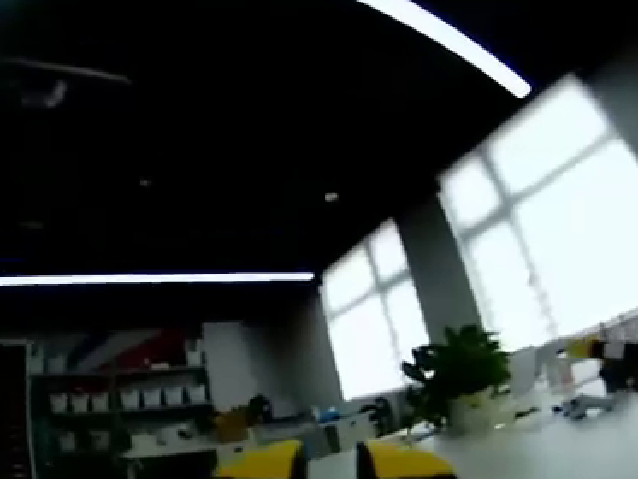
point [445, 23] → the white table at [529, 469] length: 7 feet
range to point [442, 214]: 11 feet
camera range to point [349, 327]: 14 feet
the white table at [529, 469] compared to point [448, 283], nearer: the white table at [529, 469]
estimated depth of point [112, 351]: 14 feet
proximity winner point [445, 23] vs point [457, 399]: point [457, 399]
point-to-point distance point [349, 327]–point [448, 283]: 5 feet
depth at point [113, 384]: 13 feet
